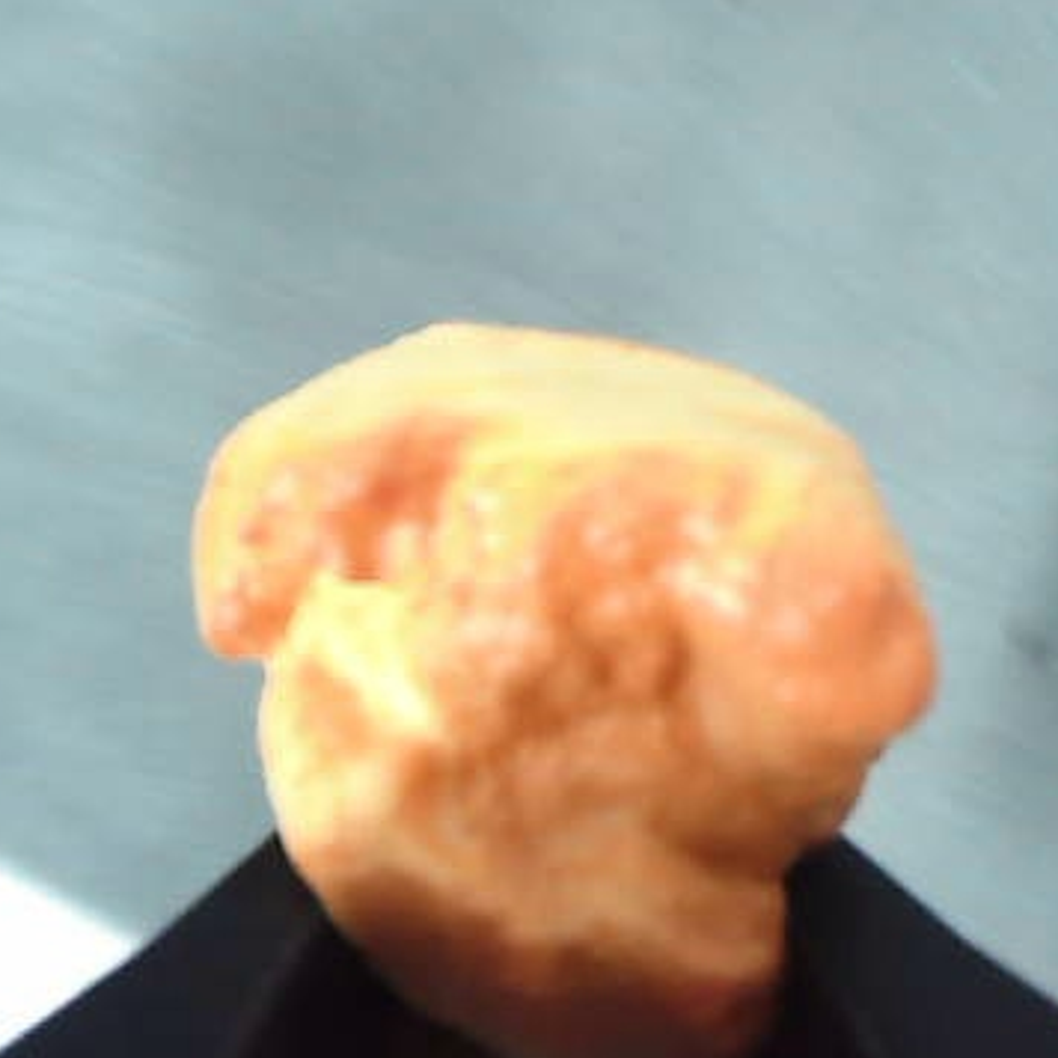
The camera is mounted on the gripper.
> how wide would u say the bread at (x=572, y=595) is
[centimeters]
4.5 centimetres
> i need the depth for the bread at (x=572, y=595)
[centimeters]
7.8 centimetres
